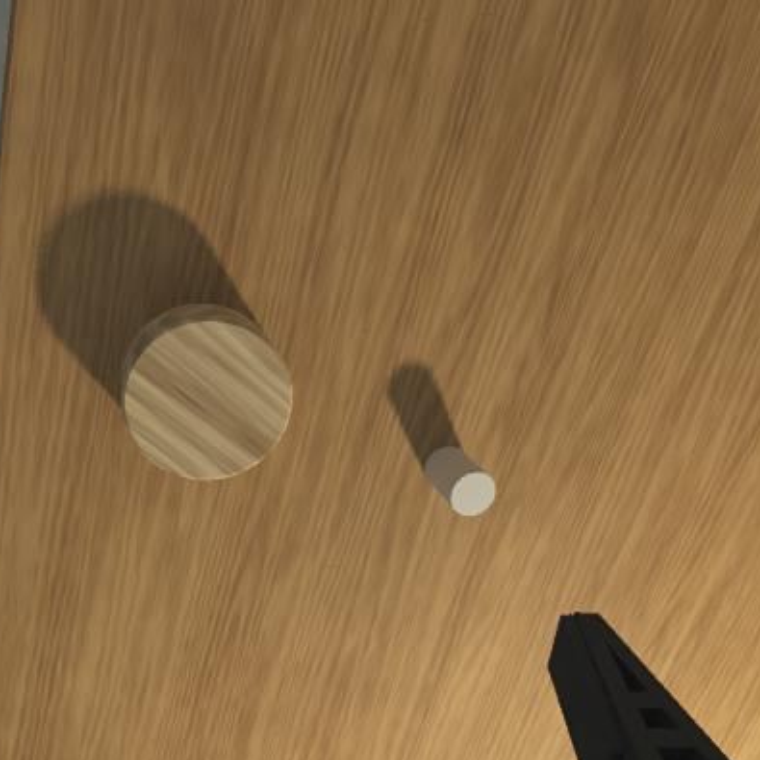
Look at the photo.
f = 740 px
### If the gripper were to line up with the cap, would it shift left or right?
right

### If the gripper were to line up with point column 226, row 658, would it shift left or right?
left

### If the gripper were to line up with the cylinder, would it shift left or right?
left

### If the gripper were to line up with point column 516, row 222, would it shift left or right?
right

### If the gripper were to line up with point column 510, row 249, would it shift left or right?
right

### How far does the hand need to go straight ahead to be even with point column 226, row 658, in cm? Number only.
17

### Ignoring left-right and up-down, how far ahead of the fingers along the gripper's axis is the cap, in cm? Number only.
18

